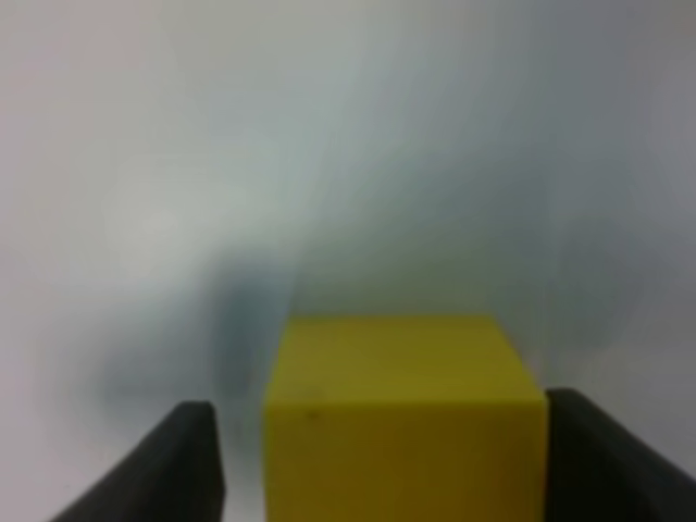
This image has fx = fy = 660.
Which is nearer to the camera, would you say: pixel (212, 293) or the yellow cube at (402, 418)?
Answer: The yellow cube at (402, 418) is the nearer one.
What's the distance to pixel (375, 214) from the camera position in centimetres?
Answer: It's 12.2 cm away.
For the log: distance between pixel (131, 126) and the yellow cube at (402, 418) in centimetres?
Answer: I'd say 7.1 cm.
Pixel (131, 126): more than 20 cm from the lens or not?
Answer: No.
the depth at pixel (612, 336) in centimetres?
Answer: 12.7 cm.
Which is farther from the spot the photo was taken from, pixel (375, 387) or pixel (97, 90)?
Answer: Pixel (97, 90), by depth.
